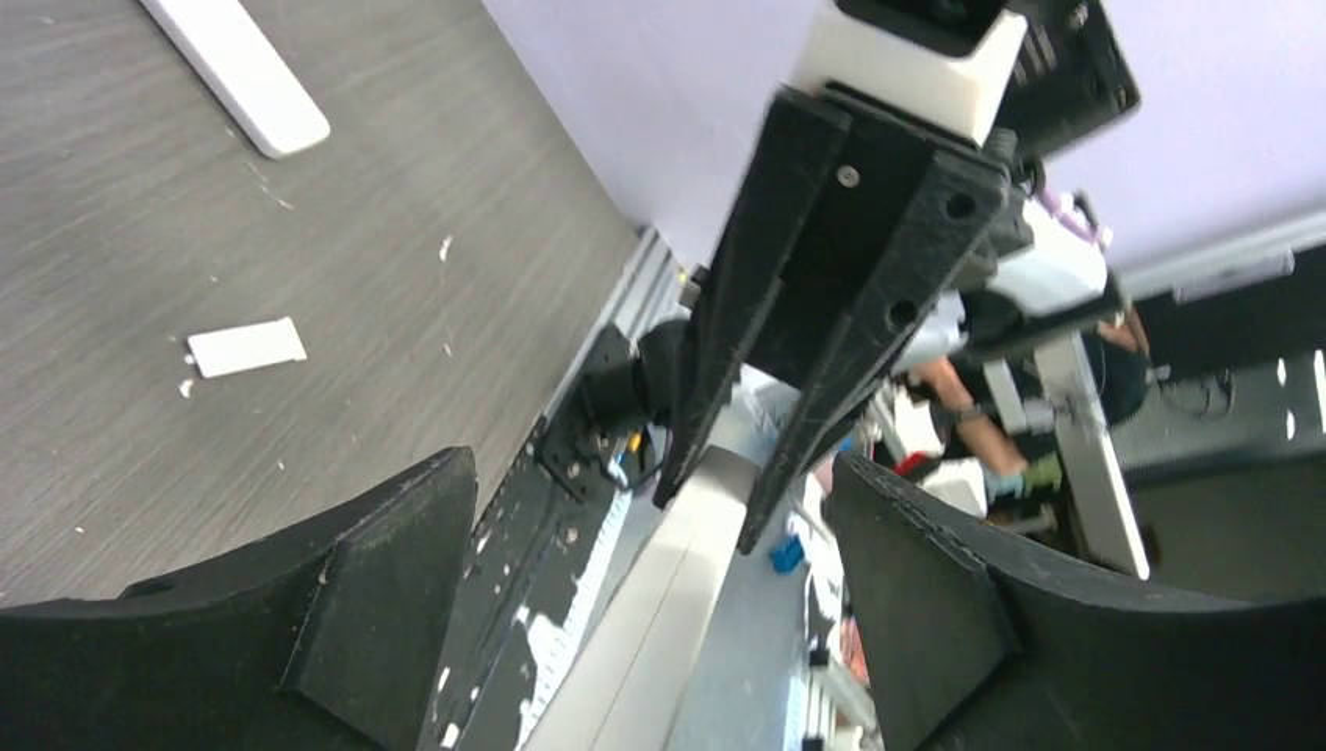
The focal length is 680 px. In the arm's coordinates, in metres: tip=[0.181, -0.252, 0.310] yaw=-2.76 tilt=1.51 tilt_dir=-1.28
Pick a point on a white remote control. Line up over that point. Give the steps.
White remote control: at (236, 74)
Where the gripper would land: (121, 643)
Error right in the picture ≈ -0.072 m, after correcting for the viewing angle (in raw pixels, the point is right of the landing spot)
Error up in the picture ≈ 0.320 m
Picture right, in the arm's axes = (cos(yaw), sin(yaw)) = (cos(-2.76), sin(-2.76)) = (-0.928, -0.372)
Picture up, in the arm's axes = (-sin(yaw), cos(yaw)) = (0.372, -0.928)
Move = error right · picture right + error up · picture up = -0.072 · (-0.928, -0.372) + 0.320 · (0.372, -0.928) = (0.186, -0.270) m
Goal = tip + move = (0.181, -0.252) + (0.186, -0.270) = (0.367, -0.522) m
Distance to move = √(0.186² + (-0.270)²) = 0.328 m
Lined up to begin with (within 0.02 m)? 0.328 ≥ 0.02, so no
